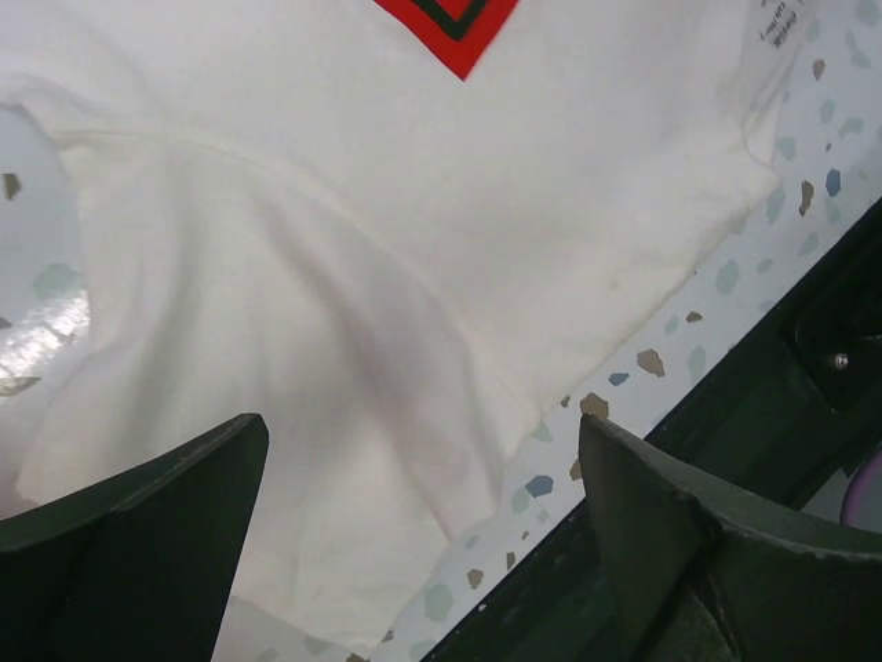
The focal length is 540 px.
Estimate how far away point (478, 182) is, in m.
0.251
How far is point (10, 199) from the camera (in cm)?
20.0
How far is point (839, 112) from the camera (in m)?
0.307
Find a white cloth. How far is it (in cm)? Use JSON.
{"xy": [356, 244], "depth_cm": 23.8}
